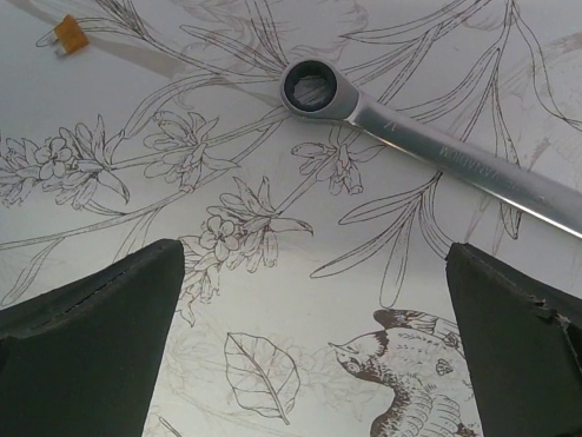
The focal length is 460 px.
pixel column 409, row 426 distance from viewpoint: 21.5 centimeters
pixel column 576, row 409 depth from viewpoint: 7.4 centimeters
pixel column 286, row 386 range from camera: 22.5 centimeters
pixel column 124, row 22 distance from lens: 25.4 centimeters
distance camera to pixel column 348, row 131: 23.0 centimeters
